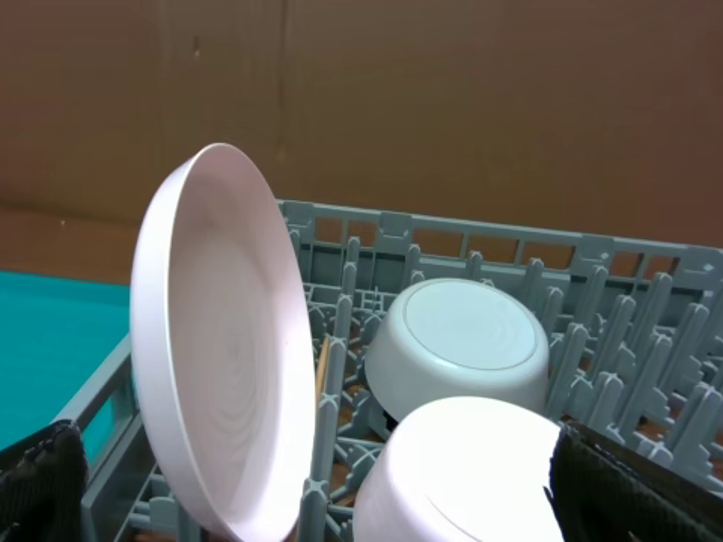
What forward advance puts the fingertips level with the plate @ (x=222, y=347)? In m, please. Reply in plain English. Approx. 0.147 m.
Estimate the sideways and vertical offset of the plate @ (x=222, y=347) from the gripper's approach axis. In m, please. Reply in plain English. You'd move 0.051 m left and 0.075 m down.
